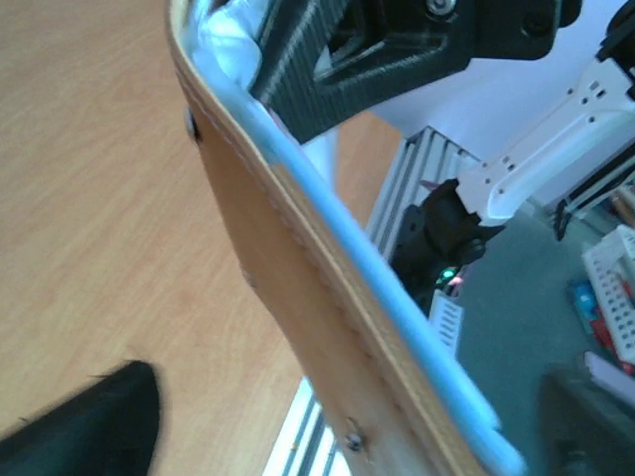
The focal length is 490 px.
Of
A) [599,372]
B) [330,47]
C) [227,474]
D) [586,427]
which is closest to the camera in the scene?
[586,427]

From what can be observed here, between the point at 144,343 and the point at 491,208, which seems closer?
the point at 144,343

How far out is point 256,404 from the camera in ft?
1.545

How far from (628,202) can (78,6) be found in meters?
1.050

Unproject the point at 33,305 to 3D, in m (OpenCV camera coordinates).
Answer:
(-0.241, 0.057, 0.432)

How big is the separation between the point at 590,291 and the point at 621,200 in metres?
0.331

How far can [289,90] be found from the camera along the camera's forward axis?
0.298 ft

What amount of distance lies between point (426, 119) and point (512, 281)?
1.048 ft

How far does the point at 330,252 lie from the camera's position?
0.222ft

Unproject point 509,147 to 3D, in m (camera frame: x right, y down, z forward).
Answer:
(0.198, -0.093, 0.493)

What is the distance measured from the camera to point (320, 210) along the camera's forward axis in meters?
0.070

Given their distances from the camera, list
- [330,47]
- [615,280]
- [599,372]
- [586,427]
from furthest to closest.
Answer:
1. [615,280]
2. [599,372]
3. [330,47]
4. [586,427]

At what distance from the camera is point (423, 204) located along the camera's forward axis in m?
0.588

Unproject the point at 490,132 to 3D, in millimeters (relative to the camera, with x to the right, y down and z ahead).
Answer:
(300, -182, 829)

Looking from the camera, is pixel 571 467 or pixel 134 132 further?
pixel 134 132

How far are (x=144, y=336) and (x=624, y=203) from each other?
0.972 metres

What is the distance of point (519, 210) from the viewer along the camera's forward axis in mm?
839

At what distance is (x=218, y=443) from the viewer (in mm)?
439

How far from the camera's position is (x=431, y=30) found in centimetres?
12.5

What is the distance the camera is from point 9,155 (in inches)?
19.39

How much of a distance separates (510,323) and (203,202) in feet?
1.455

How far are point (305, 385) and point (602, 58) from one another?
1.352 ft

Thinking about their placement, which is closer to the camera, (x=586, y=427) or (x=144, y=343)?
(x=586, y=427)
